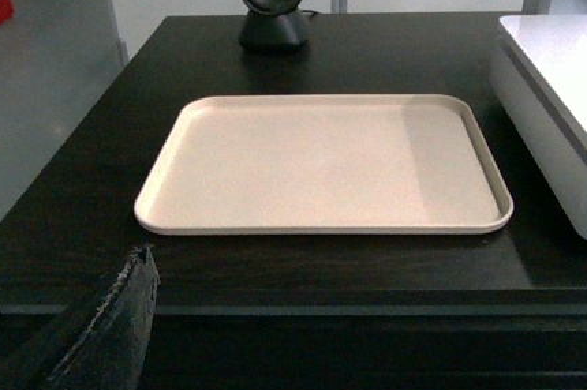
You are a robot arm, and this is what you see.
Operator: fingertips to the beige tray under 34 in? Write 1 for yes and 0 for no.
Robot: 1
